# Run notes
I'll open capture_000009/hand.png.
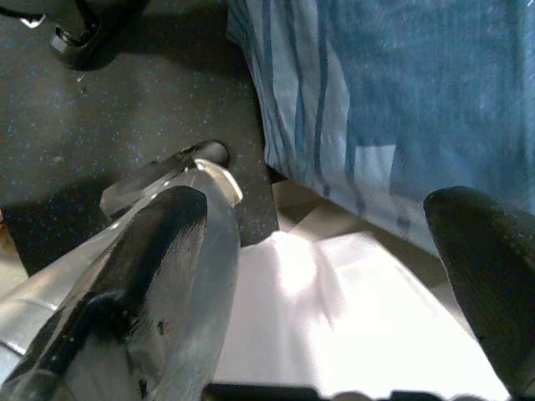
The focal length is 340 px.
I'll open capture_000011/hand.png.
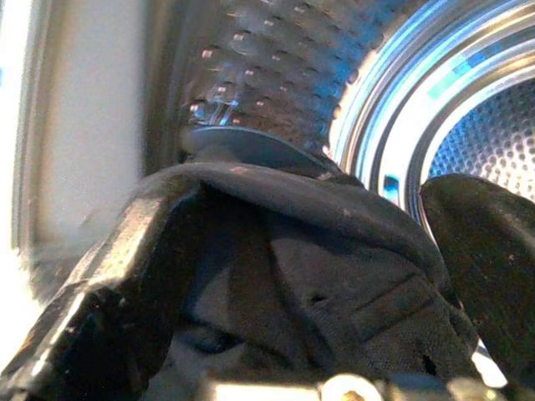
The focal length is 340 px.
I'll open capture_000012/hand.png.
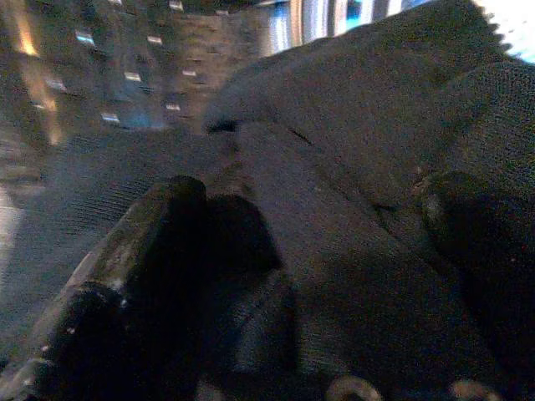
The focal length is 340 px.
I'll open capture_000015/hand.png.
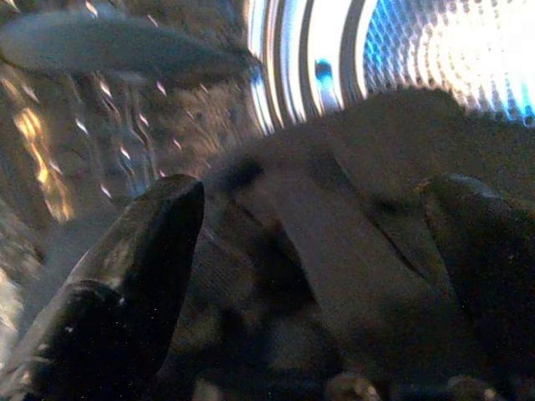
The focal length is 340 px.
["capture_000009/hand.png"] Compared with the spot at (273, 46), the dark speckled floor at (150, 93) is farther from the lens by 0.243 metres.
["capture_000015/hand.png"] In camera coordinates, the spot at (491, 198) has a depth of 0.072 metres.
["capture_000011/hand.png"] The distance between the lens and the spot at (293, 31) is 0.359 metres.
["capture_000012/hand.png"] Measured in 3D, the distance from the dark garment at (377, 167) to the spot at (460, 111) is 0.029 metres.
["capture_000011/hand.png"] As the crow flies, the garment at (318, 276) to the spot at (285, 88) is 0.342 metres.
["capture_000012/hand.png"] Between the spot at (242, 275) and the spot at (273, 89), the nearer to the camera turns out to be the spot at (242, 275).
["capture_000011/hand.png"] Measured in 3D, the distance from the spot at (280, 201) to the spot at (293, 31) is 0.316 metres.
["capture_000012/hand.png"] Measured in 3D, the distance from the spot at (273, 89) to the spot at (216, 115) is 0.026 metres.
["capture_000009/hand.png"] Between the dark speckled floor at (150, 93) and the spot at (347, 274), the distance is 0.447 metres.
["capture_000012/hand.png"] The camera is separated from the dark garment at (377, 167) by 0.100 metres.
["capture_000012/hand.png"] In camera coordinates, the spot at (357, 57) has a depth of 0.115 metres.
